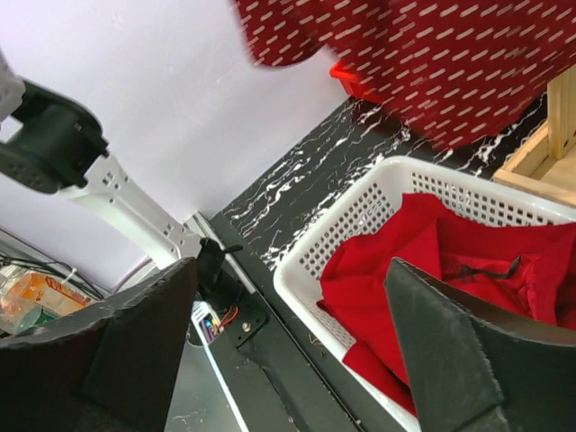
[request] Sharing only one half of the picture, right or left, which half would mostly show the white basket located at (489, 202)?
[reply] right
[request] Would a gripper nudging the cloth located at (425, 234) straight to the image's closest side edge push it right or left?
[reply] right
